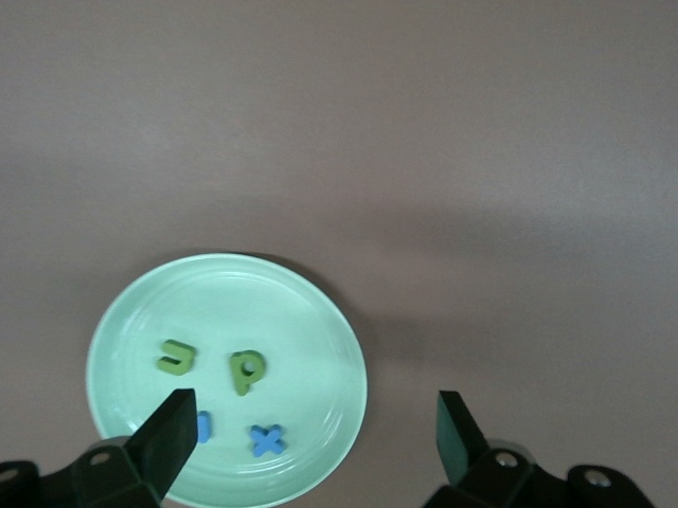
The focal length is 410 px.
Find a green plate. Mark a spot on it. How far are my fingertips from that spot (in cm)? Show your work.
Where the fingertips would meet: pixel (316, 413), depth ≈ 16.4 cm
Green plate: pixel (225, 306), depth ≈ 30.6 cm
Forward = object depth - fingertip depth = 30.6 - 16.4 = 14.2 cm
Right of the fingertips ≈ -7.7 cm
Down from the fingertips ≈ -2.7 cm
Straight-line distance = √(forward² + right² + down²) = √(14.2² + (-7.7)² + (-2.7)²) = 16.4 cm
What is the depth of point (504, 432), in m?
0.337
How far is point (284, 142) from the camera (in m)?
0.291
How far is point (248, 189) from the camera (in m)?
0.296
